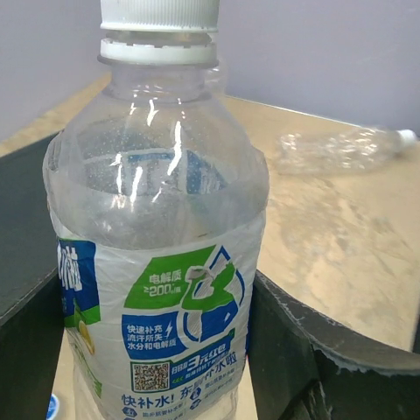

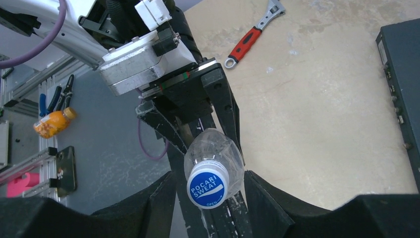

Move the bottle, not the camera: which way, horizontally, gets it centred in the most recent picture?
Right.

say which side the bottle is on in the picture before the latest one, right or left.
Right.

